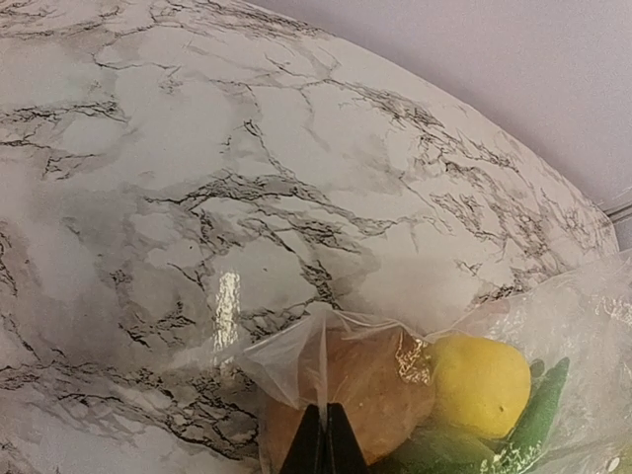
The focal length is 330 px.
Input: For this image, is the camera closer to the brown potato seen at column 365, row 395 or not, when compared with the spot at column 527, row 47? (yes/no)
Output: yes
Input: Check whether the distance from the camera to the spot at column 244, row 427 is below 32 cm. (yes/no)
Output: yes
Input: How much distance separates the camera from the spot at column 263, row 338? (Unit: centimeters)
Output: 16.0 cm
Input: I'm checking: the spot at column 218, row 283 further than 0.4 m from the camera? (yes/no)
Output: no
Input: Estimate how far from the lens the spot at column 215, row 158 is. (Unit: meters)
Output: 0.179 m
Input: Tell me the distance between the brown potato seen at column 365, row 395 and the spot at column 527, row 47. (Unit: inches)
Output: 15.3 in
